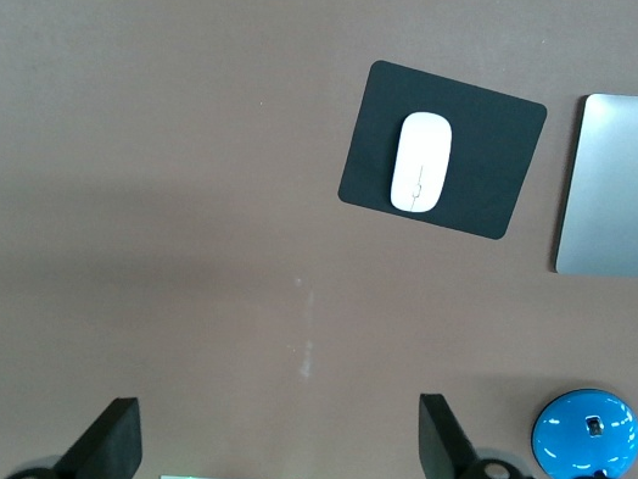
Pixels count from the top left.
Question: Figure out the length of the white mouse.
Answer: 10.9 cm

